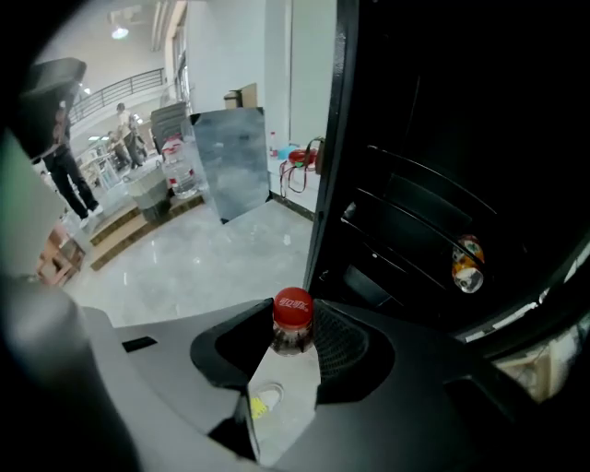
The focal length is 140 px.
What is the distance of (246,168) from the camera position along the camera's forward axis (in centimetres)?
105.4

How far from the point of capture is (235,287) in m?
0.733

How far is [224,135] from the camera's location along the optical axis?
770 mm

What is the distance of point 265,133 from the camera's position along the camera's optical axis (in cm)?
98.8

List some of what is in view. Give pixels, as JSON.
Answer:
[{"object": "soda bottle", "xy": [292, 313]}]

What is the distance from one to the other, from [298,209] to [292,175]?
324mm

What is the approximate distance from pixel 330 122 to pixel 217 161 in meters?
0.952

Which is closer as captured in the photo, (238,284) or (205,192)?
(238,284)

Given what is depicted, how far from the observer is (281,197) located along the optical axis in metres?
1.345

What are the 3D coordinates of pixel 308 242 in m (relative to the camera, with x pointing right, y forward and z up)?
(0.091, 1.018, -0.061)

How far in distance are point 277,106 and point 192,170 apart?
1.081m

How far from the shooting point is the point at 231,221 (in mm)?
1191

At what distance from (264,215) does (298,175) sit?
0.483 meters

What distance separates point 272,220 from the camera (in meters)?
1.209

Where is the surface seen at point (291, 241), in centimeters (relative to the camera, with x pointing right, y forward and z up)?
(-3.1, 102.1, -5.4)

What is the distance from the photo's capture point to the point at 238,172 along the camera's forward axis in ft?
3.351

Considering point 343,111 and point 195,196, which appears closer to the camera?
point 343,111

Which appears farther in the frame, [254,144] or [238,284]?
[254,144]
